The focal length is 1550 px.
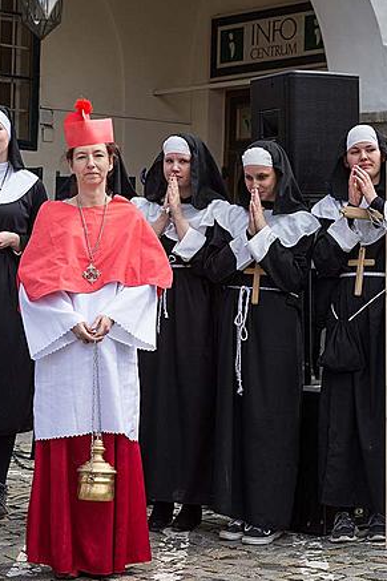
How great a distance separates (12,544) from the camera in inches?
285

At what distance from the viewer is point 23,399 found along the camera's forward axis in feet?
26.2

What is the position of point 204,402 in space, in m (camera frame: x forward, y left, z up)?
(7.63, -0.05, -0.55)

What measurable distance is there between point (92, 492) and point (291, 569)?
1.08m

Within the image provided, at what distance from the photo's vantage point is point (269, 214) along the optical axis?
7.49 metres

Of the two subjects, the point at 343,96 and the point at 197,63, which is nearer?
the point at 343,96

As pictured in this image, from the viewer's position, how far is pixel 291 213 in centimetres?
744

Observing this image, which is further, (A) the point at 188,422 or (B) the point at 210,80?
(B) the point at 210,80

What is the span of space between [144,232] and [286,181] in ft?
3.26

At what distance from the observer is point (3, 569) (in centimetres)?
668

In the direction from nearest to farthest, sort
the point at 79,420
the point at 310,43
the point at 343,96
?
the point at 79,420 → the point at 343,96 → the point at 310,43

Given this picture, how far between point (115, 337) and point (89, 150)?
2.64ft

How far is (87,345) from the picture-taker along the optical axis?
653 centimetres

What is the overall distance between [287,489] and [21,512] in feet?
4.91

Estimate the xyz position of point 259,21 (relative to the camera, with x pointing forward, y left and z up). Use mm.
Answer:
(15878, -680, 2749)

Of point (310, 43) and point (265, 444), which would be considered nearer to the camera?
point (265, 444)

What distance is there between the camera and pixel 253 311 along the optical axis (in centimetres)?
746

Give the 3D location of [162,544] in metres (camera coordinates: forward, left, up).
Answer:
(7.29, 0.14, -1.19)

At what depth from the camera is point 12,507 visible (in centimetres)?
822

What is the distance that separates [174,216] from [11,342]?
3.69 feet

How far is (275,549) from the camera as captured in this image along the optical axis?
7.25m

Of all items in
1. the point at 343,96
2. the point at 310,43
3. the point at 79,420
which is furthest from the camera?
the point at 310,43

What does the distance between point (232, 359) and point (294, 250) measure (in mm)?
608
